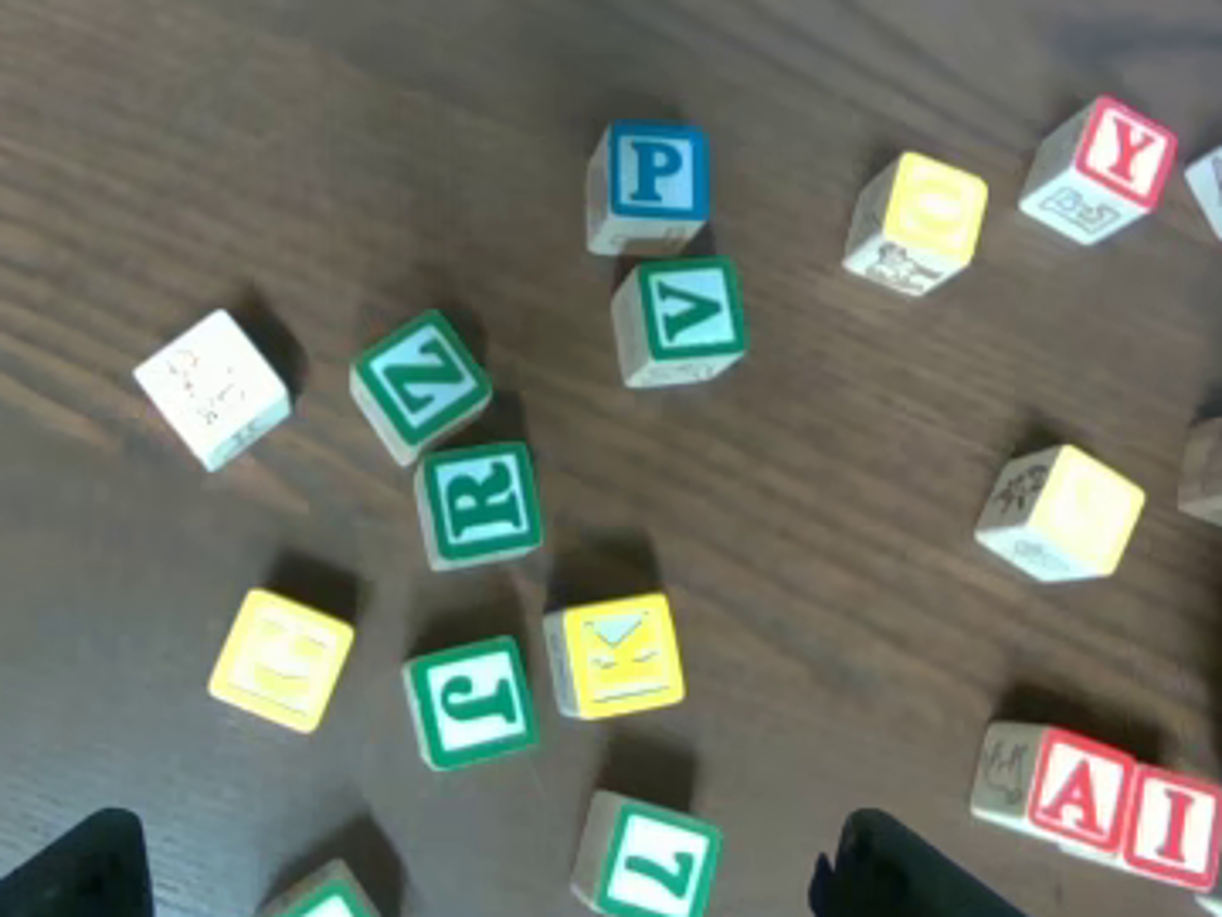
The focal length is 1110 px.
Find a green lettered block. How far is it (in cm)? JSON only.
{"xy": [466, 687], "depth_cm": 29.4}
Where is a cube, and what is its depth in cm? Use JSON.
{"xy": [650, 847], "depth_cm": 29.3}
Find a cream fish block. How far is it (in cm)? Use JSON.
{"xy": [921, 208], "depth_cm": 33.5}
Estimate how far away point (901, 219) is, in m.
0.334
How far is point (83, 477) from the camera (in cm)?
31.9
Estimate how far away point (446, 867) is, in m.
0.315
